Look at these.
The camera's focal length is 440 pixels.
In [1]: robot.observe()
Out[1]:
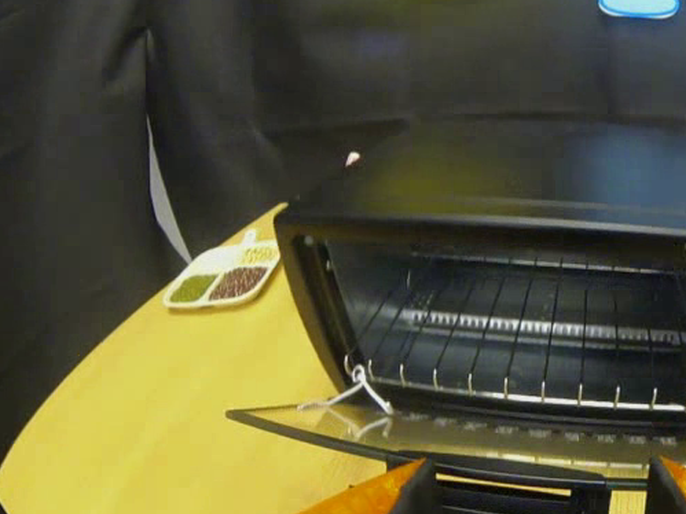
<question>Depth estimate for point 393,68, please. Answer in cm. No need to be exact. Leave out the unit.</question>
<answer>63</answer>
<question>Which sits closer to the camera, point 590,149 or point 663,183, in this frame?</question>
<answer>point 663,183</answer>
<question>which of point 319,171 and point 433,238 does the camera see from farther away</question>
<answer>point 319,171</answer>
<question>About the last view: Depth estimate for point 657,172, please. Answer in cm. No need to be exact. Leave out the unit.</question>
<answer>21</answer>
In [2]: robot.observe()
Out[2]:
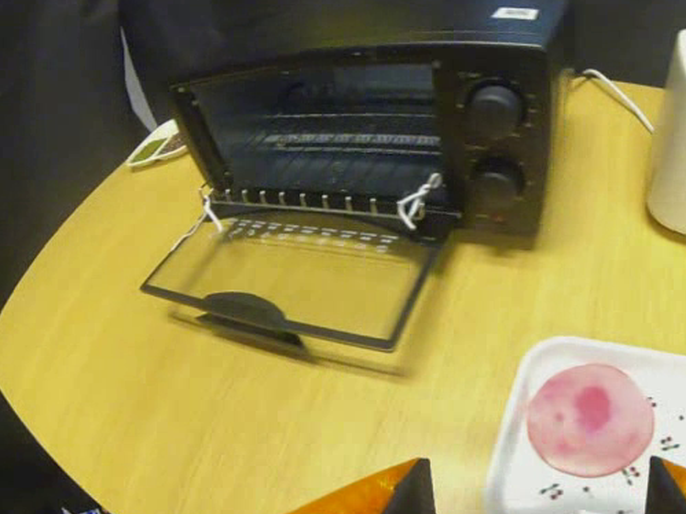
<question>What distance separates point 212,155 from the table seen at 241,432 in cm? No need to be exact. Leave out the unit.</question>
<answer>30</answer>
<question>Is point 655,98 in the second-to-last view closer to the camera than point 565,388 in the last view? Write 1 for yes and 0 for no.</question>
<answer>0</answer>
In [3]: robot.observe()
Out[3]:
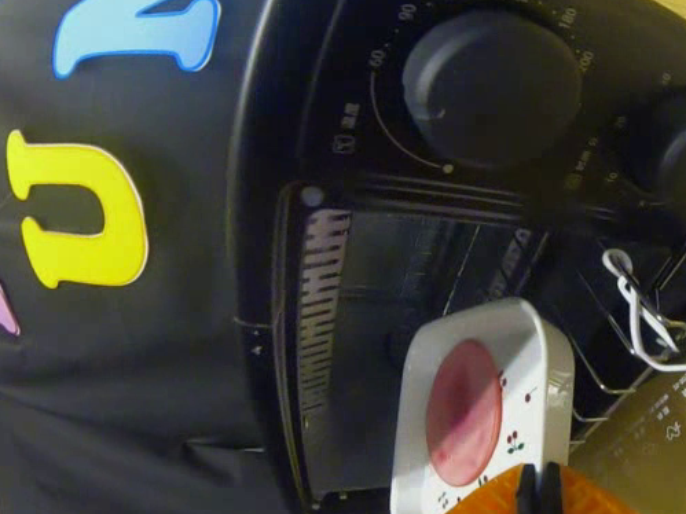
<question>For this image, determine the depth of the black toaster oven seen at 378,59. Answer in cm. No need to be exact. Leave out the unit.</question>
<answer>9</answer>
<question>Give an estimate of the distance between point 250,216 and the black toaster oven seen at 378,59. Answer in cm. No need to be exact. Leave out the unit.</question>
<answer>5</answer>
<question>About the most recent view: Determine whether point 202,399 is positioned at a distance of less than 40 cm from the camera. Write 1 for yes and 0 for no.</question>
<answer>0</answer>
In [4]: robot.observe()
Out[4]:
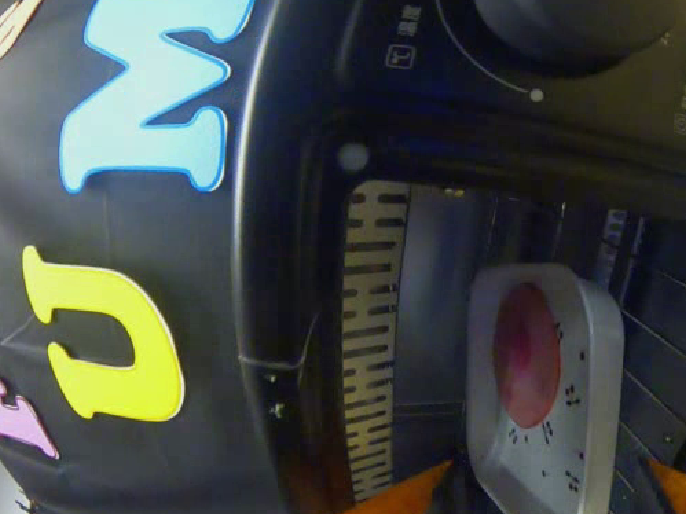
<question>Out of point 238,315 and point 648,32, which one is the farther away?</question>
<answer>point 238,315</answer>
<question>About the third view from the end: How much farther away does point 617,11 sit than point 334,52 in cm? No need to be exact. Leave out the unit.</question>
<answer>19</answer>
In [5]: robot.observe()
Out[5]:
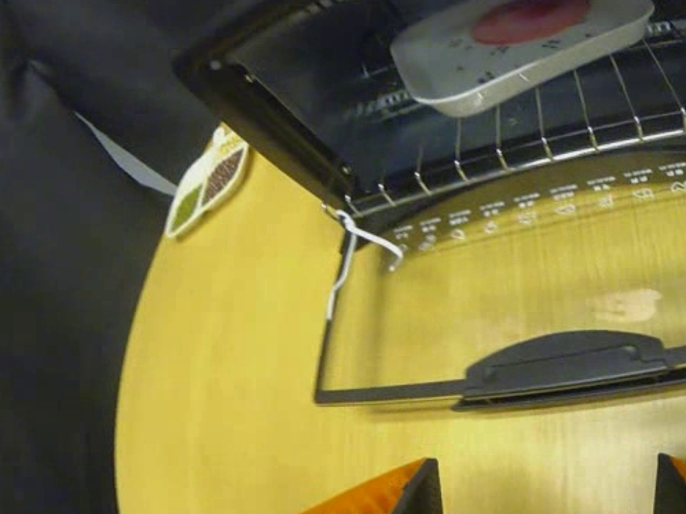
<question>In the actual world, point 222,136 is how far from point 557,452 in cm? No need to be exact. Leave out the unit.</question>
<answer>59</answer>
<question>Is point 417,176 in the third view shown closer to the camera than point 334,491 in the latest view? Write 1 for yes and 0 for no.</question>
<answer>1</answer>
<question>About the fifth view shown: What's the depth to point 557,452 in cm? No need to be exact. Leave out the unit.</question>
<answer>16</answer>
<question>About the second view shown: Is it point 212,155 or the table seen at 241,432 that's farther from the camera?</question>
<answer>point 212,155</answer>
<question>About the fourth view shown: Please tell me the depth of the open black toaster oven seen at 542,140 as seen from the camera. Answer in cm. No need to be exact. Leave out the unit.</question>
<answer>8</answer>
